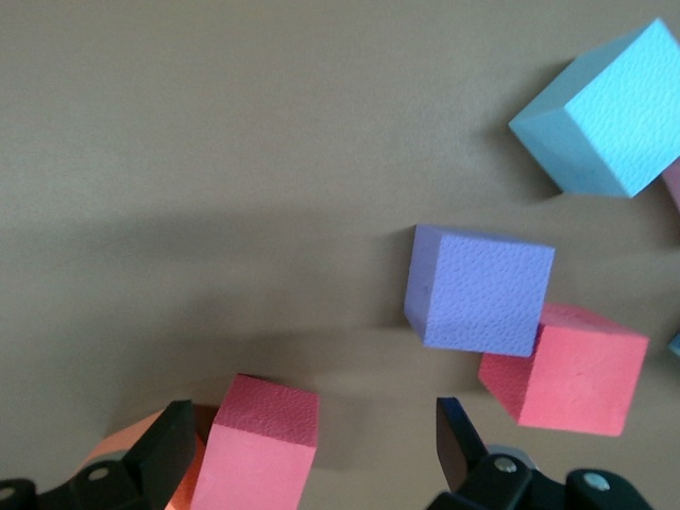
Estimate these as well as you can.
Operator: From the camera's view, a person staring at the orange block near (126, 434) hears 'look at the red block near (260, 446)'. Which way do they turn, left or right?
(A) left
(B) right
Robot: (B)
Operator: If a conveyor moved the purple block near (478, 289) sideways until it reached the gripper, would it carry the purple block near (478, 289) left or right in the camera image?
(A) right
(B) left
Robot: (B)
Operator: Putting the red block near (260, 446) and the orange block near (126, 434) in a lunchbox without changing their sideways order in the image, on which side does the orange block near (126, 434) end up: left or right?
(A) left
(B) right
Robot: (A)
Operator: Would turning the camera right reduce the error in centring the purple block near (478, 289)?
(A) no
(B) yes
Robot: (B)
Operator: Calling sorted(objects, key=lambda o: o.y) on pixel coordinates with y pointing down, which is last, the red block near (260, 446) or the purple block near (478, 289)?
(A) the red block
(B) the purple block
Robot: (A)
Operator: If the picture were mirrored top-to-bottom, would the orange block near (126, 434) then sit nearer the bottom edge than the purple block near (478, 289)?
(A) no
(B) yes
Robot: (A)
